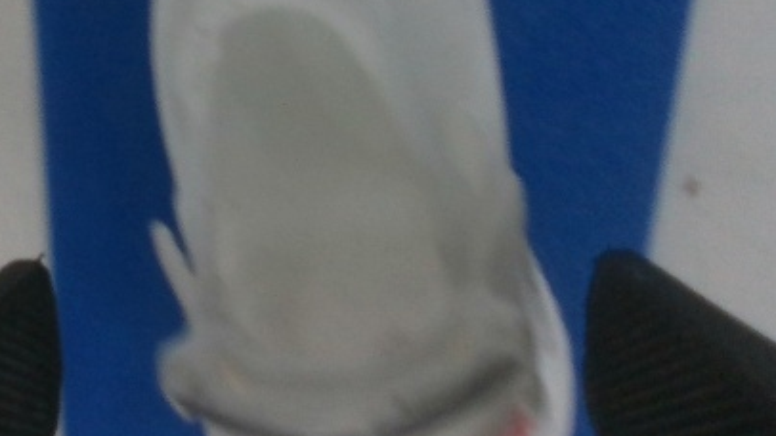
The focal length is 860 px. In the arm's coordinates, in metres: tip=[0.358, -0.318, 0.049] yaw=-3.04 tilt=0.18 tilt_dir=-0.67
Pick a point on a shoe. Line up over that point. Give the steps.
Shoe: pixel (331, 125)
Where the gripper would land: (342, 240)
Offset right in the picture ~ -0.001 m
Offset up in the picture ~ 0.020 m
Picture right, in the arm's axes = (cos(yaw), sin(yaw)) = (cos(-3.04), sin(-3.04)) = (-0.995, -0.101)
Picture up, in the arm's axes = (-sin(yaw), cos(yaw)) = (0.101, -0.995)
Move = offset right * picture right + offset up * picture up = -0.001 * (-0.995, -0.101) + 0.020 * (0.101, -0.995) = (0.003, -0.020) m
New position = tip + move = (0.358, -0.318) + (0.003, -0.020) = (0.361, -0.338) m
Distance to move = sqrt(0.003**2 + (-0.020)**2) = 0.02022 m
Already lined up (within 0.02 m)? 0.02022 >= 0.02, so no
